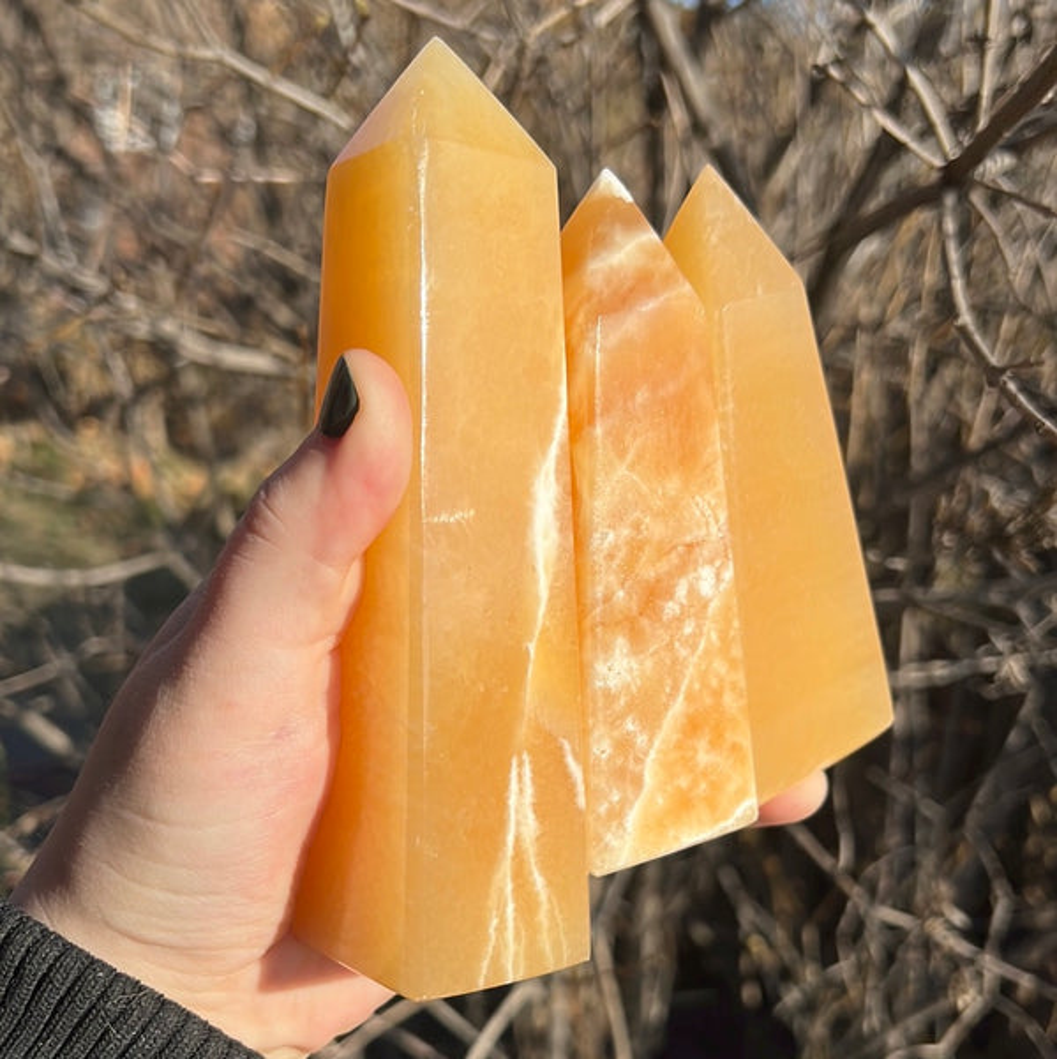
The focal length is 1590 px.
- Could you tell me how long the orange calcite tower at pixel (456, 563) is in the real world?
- 170 mm
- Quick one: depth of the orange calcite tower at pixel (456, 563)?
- 283 mm
